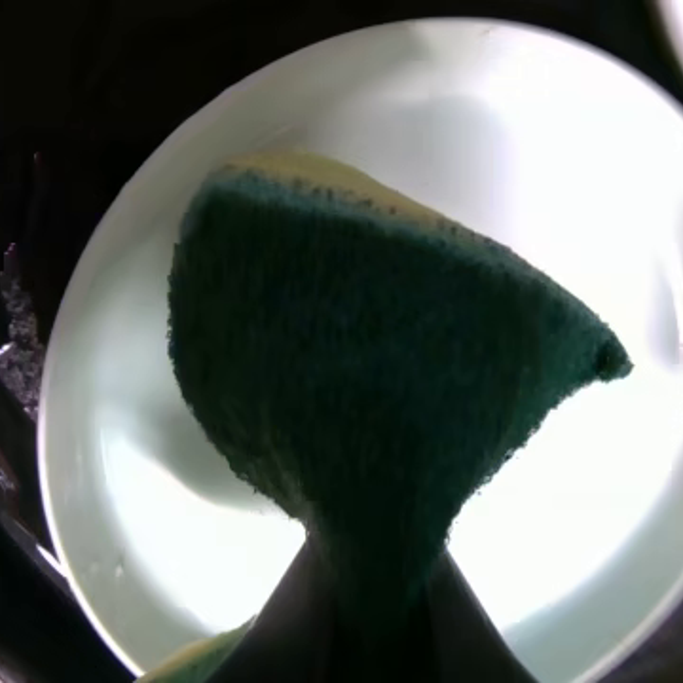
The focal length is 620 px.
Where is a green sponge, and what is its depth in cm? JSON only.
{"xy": [382, 350], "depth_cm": 7.4}
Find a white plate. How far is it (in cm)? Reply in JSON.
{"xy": [484, 112], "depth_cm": 15.0}
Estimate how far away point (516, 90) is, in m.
0.148
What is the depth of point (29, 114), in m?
0.126
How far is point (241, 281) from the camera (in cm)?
7.9
